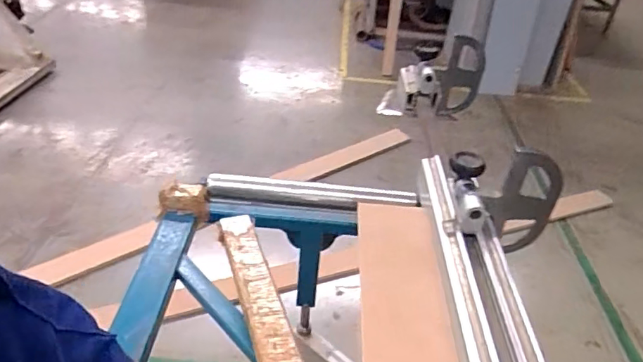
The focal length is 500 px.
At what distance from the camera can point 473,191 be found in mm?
766

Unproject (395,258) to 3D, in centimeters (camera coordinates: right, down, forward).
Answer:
(11.6, 12.0, 77.4)

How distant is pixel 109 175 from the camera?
95.02 inches

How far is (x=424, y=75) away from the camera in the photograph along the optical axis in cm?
115.1

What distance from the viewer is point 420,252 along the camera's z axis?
0.77 m

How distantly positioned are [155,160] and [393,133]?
1287mm

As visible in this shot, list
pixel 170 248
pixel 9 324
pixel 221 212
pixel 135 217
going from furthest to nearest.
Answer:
1. pixel 135 217
2. pixel 221 212
3. pixel 170 248
4. pixel 9 324

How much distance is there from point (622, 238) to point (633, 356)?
0.72 metres

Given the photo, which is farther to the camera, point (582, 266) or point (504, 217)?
point (582, 266)

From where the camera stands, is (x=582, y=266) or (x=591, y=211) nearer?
(x=582, y=266)

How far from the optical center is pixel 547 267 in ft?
6.55

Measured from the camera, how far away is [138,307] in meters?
0.75

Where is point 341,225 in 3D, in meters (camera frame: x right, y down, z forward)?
(0.037, 0.081, 0.918)

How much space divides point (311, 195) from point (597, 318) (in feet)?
4.74

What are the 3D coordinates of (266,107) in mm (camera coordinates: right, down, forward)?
(-321, -433, 2925)

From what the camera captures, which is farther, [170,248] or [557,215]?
[557,215]

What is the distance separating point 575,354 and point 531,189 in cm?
126.8

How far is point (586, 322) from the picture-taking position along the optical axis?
1808 millimetres

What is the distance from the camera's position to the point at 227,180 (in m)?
0.95

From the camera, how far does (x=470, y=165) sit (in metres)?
0.78

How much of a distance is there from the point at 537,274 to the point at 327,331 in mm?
909

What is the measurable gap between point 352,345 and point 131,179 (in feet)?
4.42

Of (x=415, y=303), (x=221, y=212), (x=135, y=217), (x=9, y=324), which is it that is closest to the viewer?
(x=9, y=324)
